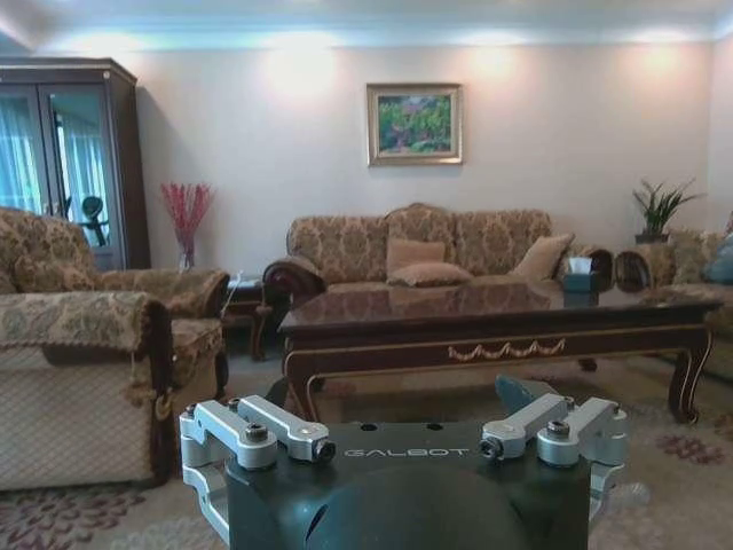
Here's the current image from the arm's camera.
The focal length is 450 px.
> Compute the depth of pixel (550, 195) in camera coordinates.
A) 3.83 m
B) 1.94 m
A)
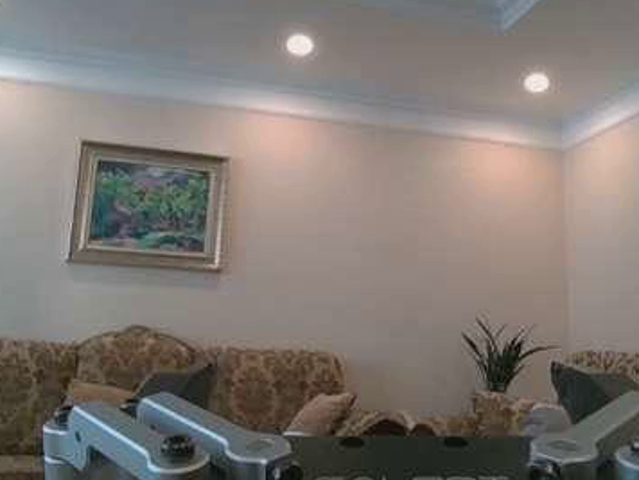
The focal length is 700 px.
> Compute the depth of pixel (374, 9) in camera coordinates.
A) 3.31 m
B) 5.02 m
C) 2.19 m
A)
